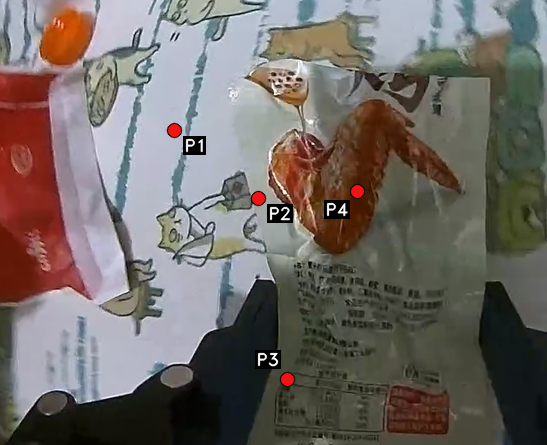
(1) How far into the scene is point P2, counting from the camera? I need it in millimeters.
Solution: 116 mm
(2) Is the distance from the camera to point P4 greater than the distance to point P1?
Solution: no
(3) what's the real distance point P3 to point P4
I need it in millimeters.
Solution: 53 mm
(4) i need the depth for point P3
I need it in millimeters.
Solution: 114 mm
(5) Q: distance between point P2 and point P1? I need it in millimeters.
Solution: 76 mm
